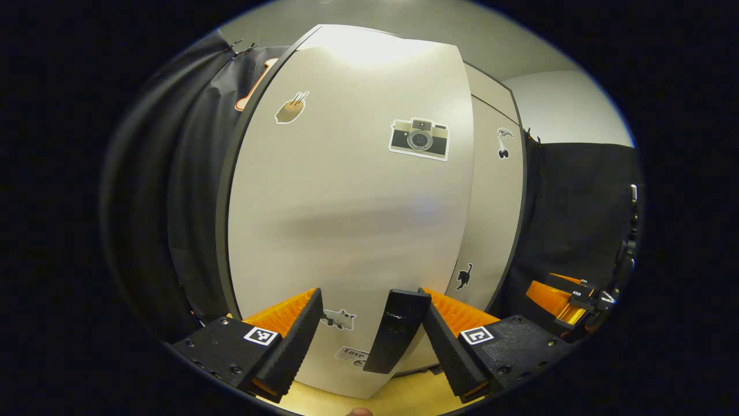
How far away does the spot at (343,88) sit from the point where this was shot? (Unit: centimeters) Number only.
13.5
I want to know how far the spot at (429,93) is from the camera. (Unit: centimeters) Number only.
13.0
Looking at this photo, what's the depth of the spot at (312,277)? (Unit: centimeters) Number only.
14.6
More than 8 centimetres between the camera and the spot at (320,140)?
yes
